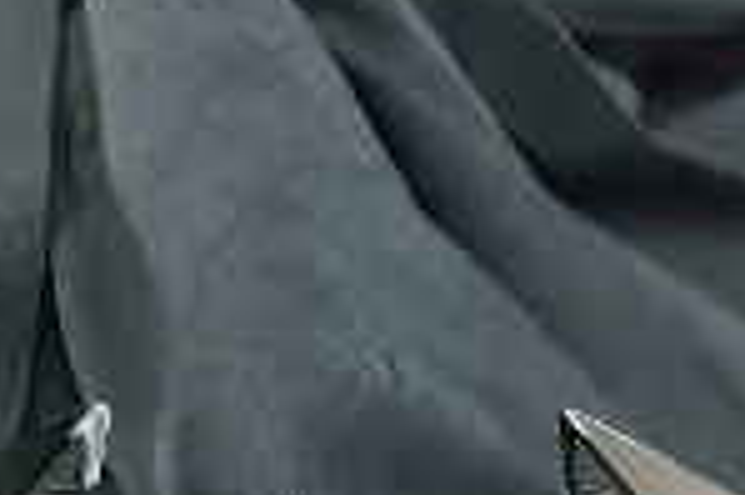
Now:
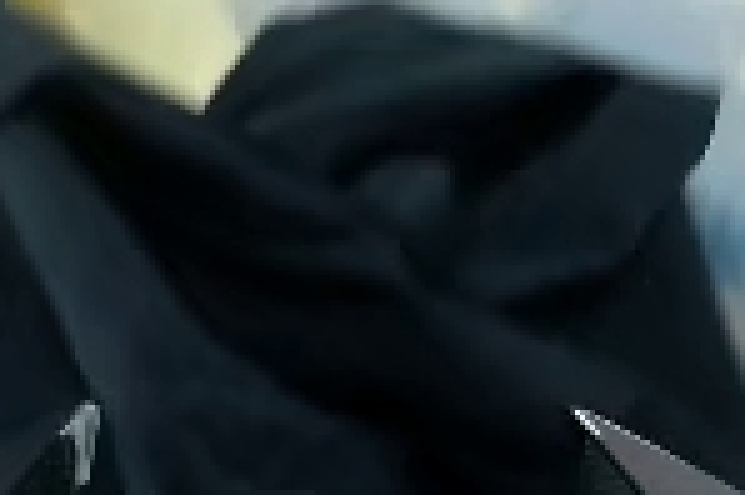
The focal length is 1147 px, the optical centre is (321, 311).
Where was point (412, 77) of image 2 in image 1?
out of view
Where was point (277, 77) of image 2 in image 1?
out of view
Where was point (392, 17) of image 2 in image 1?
out of view
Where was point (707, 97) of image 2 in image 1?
out of view
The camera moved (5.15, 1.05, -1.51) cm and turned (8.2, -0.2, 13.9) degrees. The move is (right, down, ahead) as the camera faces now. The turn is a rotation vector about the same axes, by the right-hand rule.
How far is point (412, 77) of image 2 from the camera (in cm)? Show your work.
Same point in image 1: out of view, so can't triangulate
Depth ≈ 45.7 cm
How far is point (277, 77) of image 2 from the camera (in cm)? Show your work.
Same point in image 1: out of view, so can't triangulate
Depth ≈ 51.7 cm
